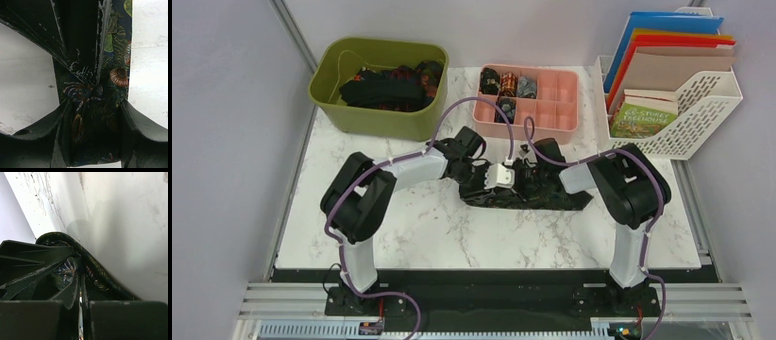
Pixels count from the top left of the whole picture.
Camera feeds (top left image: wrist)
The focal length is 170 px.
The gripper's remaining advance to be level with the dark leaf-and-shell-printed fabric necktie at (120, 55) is 2.0 cm.
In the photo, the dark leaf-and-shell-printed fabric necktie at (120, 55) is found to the right of the gripper.
